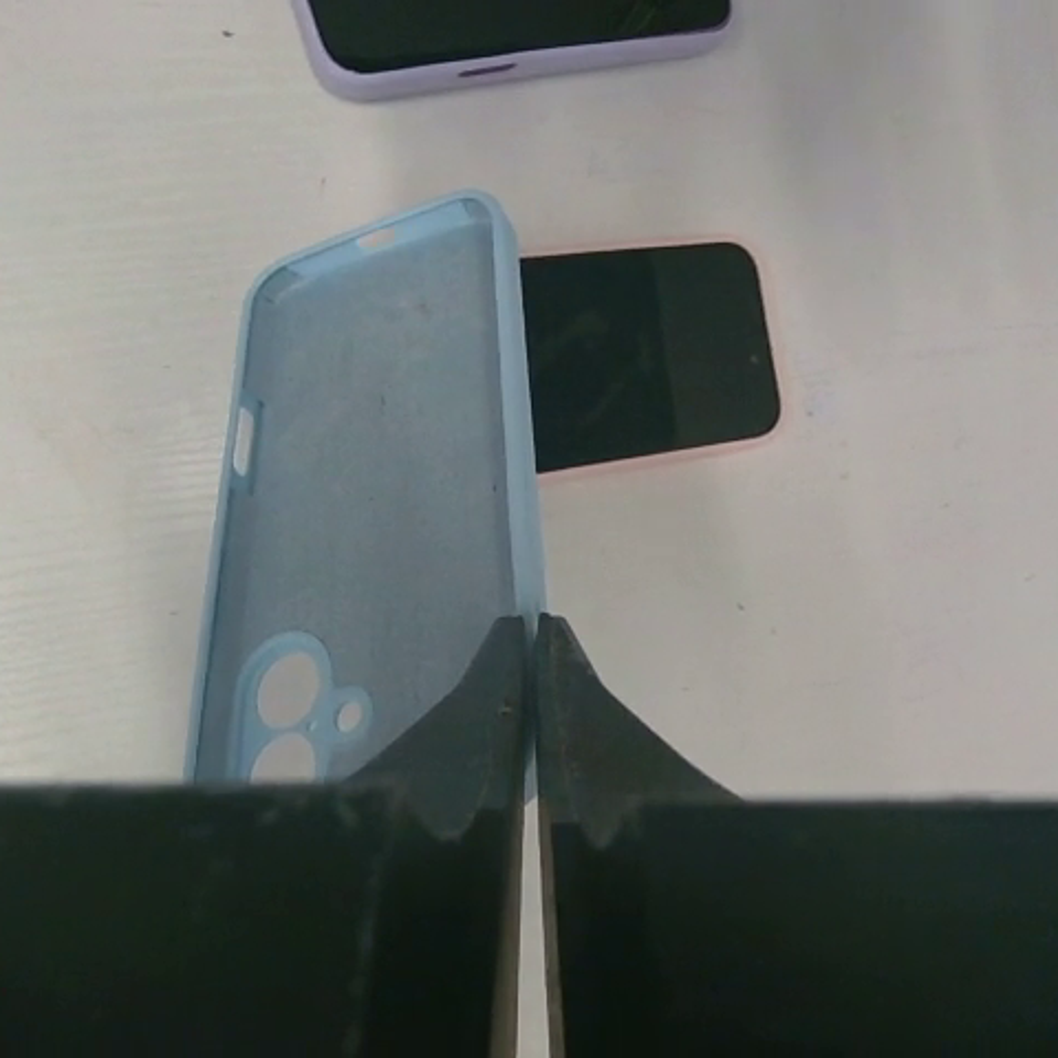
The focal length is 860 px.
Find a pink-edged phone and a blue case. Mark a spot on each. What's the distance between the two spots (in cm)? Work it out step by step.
Pink-edged phone: at (651, 351), depth ~ 28.9 cm
Blue case: at (384, 486), depth ~ 18.3 cm
Offset in the image plane ~ 8.8 cm
Depth offset = 28.9 - 18.3 = 10.6 cm
Total distance = sqrt(offset in the image plane**2 + depth offset**2) = sqrt(8.8**2 + 10.6**2) = 13.8 cm
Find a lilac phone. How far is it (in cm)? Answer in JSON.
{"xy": [492, 49], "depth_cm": 27.4}
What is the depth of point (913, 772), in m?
0.33
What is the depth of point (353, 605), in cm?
17.6
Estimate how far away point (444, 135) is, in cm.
27.8
